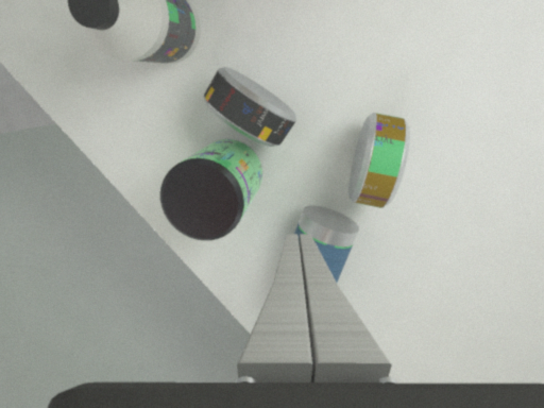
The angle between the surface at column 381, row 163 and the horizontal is 9°.
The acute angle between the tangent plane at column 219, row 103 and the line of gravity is 61°.
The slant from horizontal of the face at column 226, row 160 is 90°.
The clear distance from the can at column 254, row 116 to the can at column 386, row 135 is 6.4 cm.
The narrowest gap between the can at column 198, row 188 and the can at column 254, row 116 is 2.5 cm.
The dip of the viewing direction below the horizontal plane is 70°.
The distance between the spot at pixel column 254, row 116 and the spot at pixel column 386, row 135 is 11.1 cm.
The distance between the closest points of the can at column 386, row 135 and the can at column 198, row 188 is 9.1 cm.
